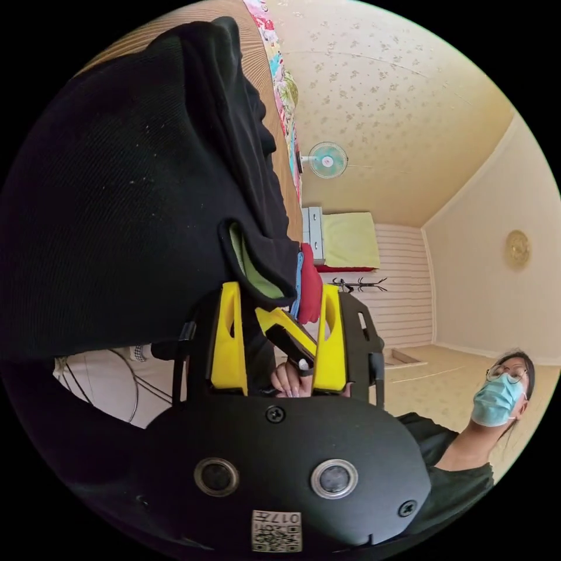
Depth estimate for the spot at (414, 319), please.
A) 5.3 feet
B) 7.9 feet
C) 2.4 feet
D) 3.5 feet
B) 7.9 feet
Checking: how far is the spot at (384, 292) from my camera right now?
A) 5.1 feet
B) 8.5 feet
B) 8.5 feet
For the log: distance between the spot at (376, 321) and the spot at (384, 286)?
A) 6.1 feet
B) 2.1 feet
C) 3.6 feet
D) 10.5 feet
B) 2.1 feet
